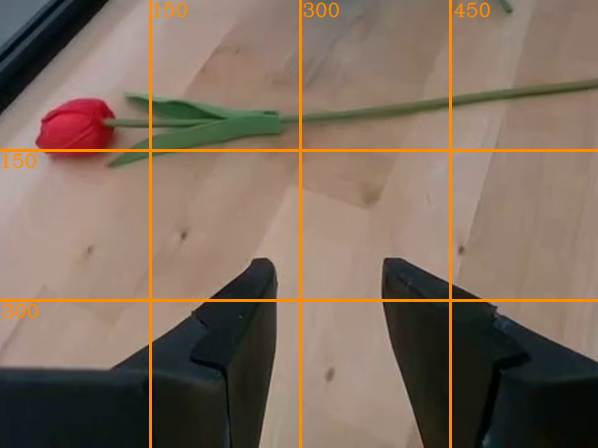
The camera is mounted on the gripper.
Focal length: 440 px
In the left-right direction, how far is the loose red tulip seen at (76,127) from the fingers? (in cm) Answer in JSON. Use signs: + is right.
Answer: {"right_cm": -13.2}
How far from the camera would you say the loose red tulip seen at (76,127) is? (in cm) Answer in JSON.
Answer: {"estimate_cm": 24.7}
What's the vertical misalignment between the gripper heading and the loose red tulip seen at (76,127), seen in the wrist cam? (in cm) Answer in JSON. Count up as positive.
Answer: {"up_cm": 1.5}
